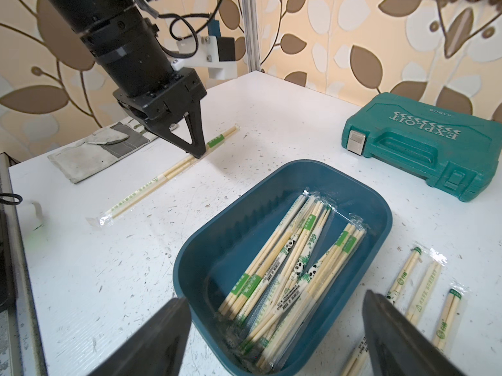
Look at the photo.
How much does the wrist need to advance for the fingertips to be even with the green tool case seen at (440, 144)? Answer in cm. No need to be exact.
31 cm

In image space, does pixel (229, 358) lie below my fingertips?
yes

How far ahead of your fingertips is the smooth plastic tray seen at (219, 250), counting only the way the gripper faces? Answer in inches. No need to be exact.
6 in

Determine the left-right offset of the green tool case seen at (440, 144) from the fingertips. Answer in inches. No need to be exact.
right 11 in

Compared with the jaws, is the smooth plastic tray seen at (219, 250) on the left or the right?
left

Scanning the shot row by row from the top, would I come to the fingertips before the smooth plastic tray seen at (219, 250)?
no

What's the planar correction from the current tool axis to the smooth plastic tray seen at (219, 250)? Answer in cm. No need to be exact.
left 7 cm, then down 11 cm

